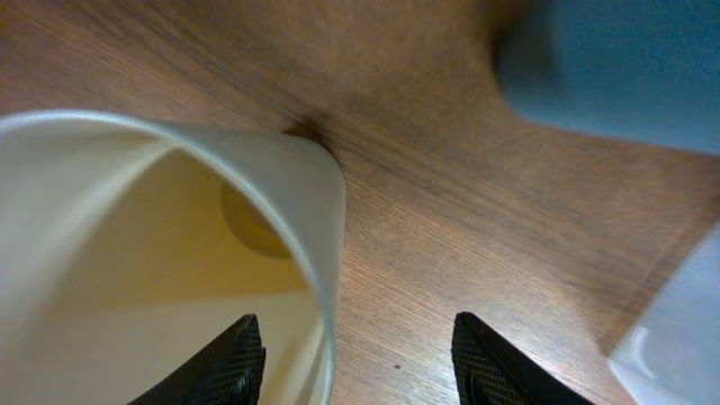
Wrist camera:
the spot at pixel [385, 315] observed depth (millimetres): 253
range to the spot at pixel [518, 187] (millimetres): 230
farther from viewpoint the spot at pixel [81, 252] vs the spot at pixel [456, 242]: spot at pixel [456, 242]
Euclidean distance the spot at pixel [381, 383] to the spot at pixel [81, 252] (millimetres): 215
the spot at pixel [381, 383] depth (from camera) (millimetres): 266
the spot at pixel [100, 104] range from camera (millimetres): 231
estimated 3D distance, the spot at pixel [385, 315] to the spot at pixel [518, 187] (millimetres): 123
the spot at pixel [244, 215] distance from lens (millimetres): 223
